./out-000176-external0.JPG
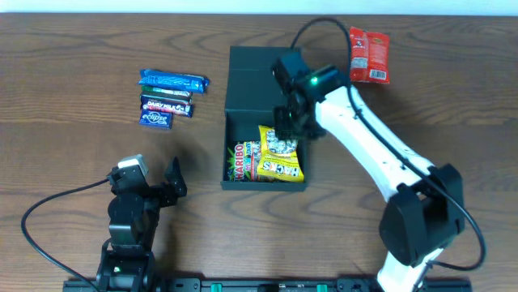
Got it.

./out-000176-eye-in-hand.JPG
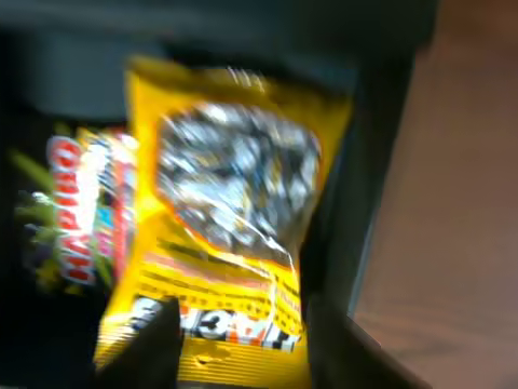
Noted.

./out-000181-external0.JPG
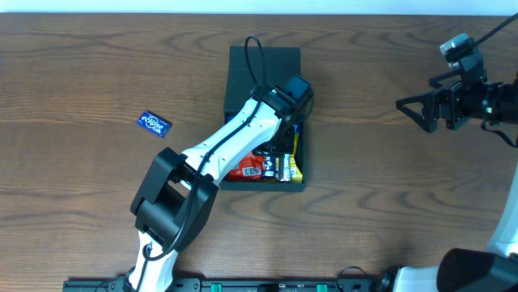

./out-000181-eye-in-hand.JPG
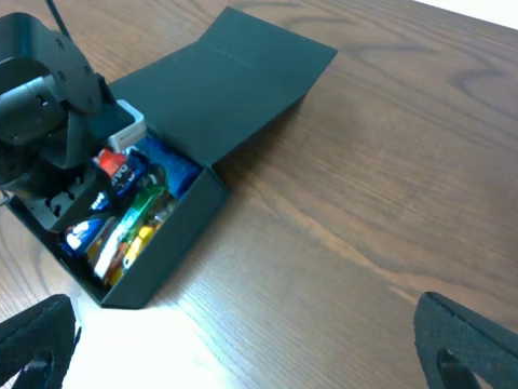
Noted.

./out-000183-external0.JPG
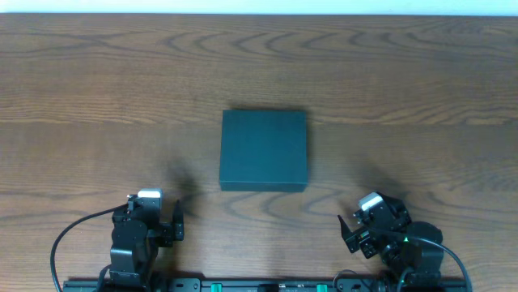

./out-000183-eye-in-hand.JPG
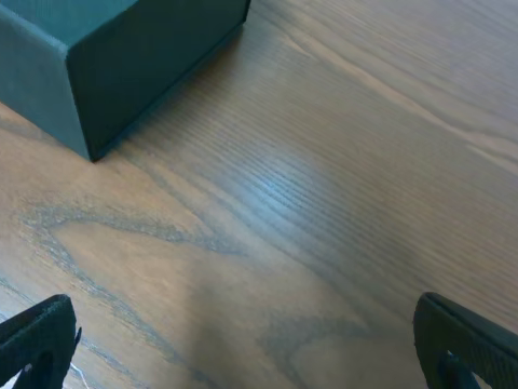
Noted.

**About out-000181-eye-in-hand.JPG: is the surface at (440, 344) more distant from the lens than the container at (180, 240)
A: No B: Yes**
A

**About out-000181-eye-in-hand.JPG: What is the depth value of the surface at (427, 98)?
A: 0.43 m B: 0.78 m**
A

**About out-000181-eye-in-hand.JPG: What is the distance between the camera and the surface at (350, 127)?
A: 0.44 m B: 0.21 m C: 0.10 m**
A

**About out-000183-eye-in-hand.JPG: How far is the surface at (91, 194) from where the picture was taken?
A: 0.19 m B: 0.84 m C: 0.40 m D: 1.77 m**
A

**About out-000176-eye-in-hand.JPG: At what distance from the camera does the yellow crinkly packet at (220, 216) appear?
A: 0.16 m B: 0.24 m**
A

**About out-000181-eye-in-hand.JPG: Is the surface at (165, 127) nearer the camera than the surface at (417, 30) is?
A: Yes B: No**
A

